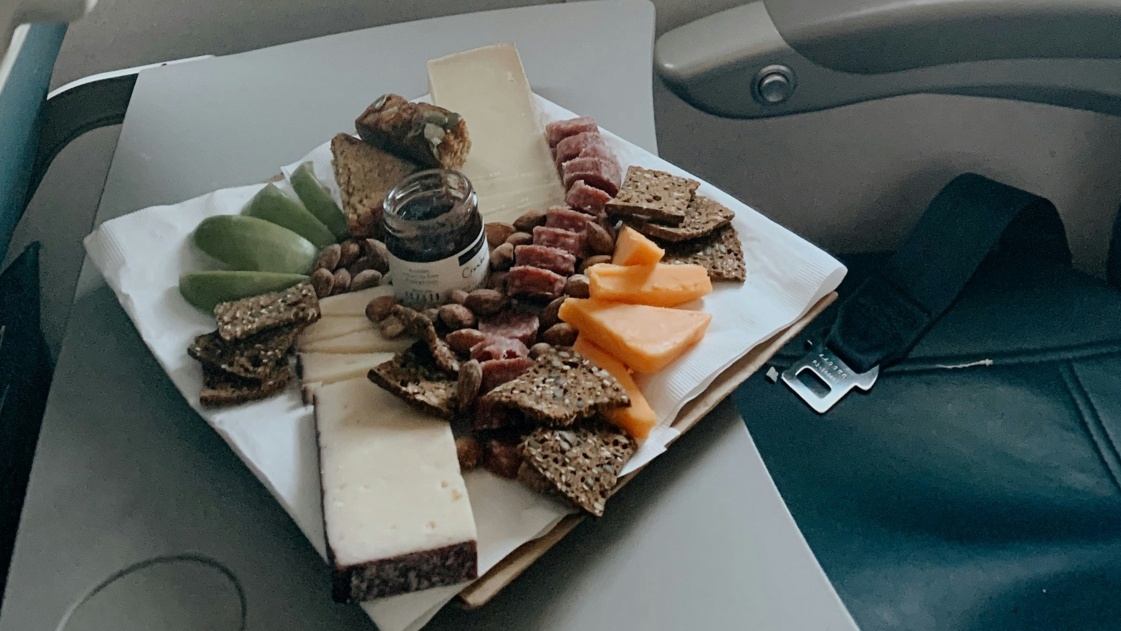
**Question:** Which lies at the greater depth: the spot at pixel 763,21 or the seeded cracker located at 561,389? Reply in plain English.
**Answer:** Of the two, the spot at pixel 763,21 and the seeded cracker located at 561,389, the farther is the spot at pixel 763,21.

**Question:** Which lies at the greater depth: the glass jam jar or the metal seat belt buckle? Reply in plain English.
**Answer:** Of the two, the glass jam jar and the metal seat belt buckle, the farther is the metal seat belt buckle.

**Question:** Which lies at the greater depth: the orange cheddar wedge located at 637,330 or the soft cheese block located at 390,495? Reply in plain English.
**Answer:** Of the two, the orange cheddar wedge located at 637,330 and the soft cheese block located at 390,495, the farther is the orange cheddar wedge.

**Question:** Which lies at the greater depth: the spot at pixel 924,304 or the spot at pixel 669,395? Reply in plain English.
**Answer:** Of the two, the spot at pixel 924,304 and the spot at pixel 669,395, the farther is the spot at pixel 924,304.

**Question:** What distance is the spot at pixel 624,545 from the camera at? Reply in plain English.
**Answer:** Measured from the camera, the spot at pixel 624,545 is 42.6 centimetres away.

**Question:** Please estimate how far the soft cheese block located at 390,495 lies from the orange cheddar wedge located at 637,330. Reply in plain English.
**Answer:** The actual distance between the soft cheese block located at 390,495 and the orange cheddar wedge located at 637,330 is close to 11.2 centimetres.

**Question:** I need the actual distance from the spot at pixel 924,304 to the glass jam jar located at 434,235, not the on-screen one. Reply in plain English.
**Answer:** The spot at pixel 924,304 and the glass jam jar located at 434,235 are 30.1 centimetres apart.

